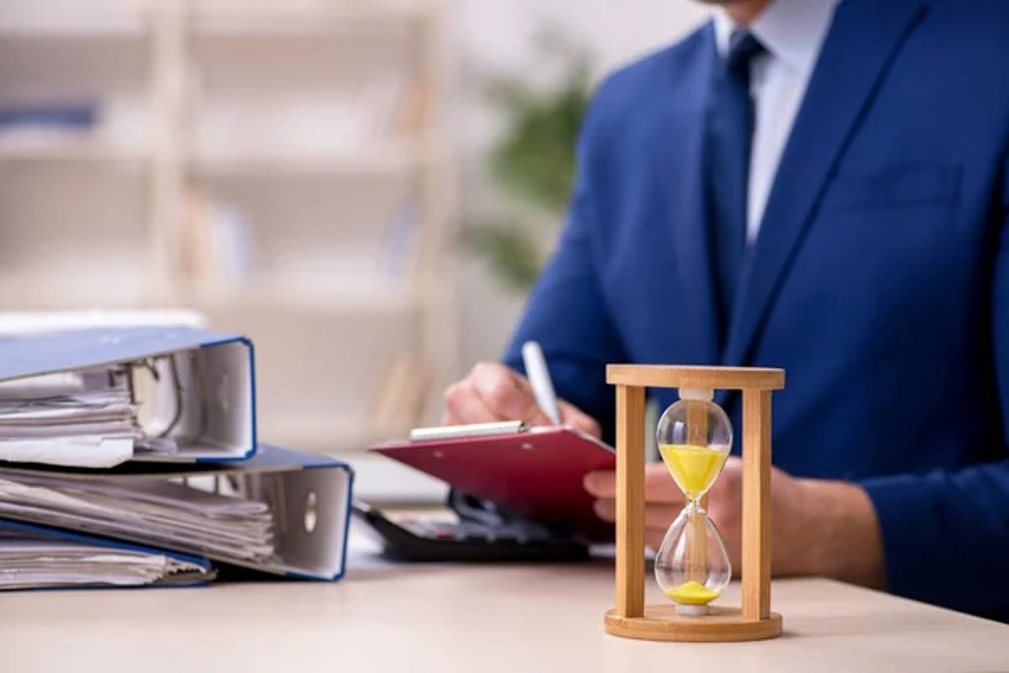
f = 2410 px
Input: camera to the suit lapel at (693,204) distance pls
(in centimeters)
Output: 218.5
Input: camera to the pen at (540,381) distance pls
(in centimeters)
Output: 189.2
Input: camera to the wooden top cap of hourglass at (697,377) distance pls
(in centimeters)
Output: 143.5
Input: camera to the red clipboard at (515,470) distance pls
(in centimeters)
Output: 174.2
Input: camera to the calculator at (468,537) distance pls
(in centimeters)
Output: 183.1
